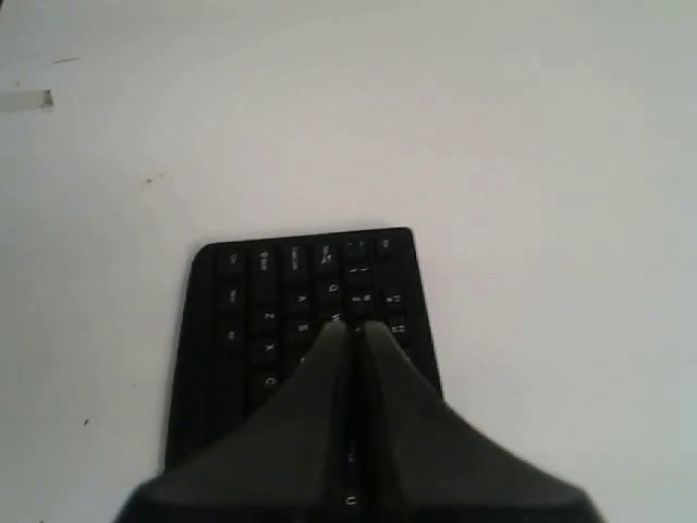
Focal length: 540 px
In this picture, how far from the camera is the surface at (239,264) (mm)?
about 326 millimeters
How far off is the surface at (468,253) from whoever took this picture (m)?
about 0.359 meters
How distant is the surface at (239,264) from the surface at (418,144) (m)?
about 0.170 meters
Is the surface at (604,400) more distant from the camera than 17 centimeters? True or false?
true
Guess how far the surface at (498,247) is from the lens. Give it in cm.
about 36.3 centimeters
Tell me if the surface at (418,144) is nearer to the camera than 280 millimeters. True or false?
false
